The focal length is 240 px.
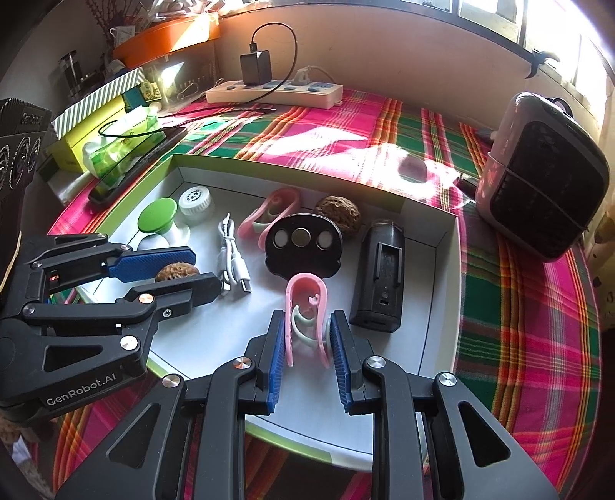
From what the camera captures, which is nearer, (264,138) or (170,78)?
(264,138)

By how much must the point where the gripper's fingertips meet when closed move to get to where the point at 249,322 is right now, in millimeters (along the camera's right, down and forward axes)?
(-34, 0, 2)

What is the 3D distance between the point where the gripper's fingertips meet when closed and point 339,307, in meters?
0.02

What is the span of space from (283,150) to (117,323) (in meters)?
0.22

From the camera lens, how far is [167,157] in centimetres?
24.5

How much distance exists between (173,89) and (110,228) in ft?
1.45

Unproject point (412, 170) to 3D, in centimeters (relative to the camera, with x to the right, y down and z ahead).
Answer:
(10.8, -8.8, 21.1)

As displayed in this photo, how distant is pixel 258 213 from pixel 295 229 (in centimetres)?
3.5

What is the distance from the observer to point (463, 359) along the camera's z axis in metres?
0.11

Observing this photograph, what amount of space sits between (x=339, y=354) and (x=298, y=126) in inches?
10.58

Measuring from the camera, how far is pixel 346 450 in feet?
0.29

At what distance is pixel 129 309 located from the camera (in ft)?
0.25

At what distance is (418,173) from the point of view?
0.21 meters

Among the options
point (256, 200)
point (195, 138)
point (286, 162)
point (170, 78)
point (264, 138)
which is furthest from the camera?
point (170, 78)

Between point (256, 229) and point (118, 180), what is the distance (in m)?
0.27

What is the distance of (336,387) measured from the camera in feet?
0.36

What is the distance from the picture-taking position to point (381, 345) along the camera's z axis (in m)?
0.12

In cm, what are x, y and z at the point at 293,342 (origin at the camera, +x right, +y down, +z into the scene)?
(-0.7, 4.6, 12.3)

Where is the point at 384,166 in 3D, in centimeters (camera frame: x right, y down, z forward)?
(7.9, -9.1, 21.3)

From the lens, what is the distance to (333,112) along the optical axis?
0.30 m

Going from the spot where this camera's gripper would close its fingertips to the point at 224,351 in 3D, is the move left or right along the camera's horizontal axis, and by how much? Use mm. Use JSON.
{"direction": "left", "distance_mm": 47}

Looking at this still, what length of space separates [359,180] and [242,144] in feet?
0.46

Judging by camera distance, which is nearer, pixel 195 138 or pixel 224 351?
pixel 224 351

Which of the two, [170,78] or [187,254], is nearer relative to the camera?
[187,254]

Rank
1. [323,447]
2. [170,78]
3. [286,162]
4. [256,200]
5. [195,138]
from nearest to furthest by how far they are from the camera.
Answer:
[323,447] → [256,200] → [286,162] → [195,138] → [170,78]

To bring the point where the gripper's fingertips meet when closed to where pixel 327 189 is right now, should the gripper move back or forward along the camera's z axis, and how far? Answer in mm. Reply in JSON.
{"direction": "forward", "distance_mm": 25}

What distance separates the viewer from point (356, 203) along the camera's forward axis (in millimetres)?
152
